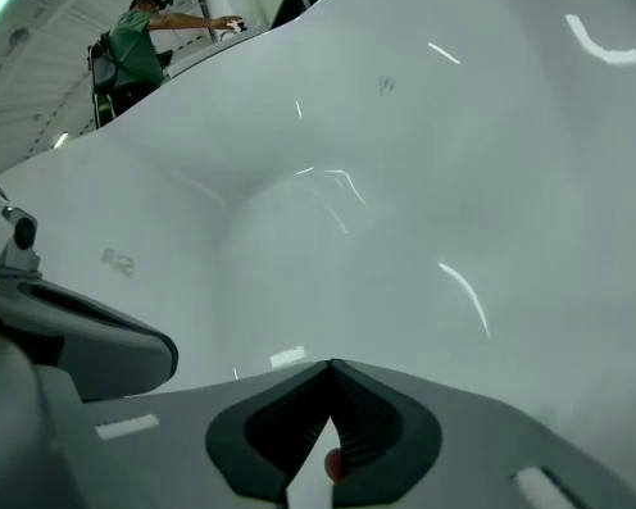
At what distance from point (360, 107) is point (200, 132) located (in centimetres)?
56.5

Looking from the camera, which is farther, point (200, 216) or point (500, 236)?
point (200, 216)

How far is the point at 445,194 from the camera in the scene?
225 millimetres

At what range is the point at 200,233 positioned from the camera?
0.516m

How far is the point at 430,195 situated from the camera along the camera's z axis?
252mm

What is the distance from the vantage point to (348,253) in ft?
1.162

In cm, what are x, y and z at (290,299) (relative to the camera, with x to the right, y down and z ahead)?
(-5.3, 8.4, 35.7)

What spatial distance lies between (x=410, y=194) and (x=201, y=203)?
1.982ft

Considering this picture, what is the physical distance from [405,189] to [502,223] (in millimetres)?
168

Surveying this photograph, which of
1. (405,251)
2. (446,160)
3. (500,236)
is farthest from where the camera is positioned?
(405,251)

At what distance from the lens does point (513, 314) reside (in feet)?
0.487

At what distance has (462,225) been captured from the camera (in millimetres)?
210

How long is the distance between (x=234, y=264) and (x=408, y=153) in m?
0.441

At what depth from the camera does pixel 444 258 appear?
9.24 inches

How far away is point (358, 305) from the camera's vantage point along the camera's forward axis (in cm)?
29.6

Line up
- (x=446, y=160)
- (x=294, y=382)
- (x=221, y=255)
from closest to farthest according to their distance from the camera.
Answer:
(x=294, y=382) < (x=446, y=160) < (x=221, y=255)

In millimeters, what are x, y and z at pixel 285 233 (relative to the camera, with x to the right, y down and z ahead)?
(-79, -50, 467)

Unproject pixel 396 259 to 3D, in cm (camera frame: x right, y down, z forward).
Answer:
(12.5, 0.7, 29.1)

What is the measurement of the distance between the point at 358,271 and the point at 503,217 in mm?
225

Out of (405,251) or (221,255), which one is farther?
(221,255)

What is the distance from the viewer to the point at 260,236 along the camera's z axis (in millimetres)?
498

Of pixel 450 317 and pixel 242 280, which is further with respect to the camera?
pixel 242 280

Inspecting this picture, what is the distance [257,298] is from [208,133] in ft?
1.979
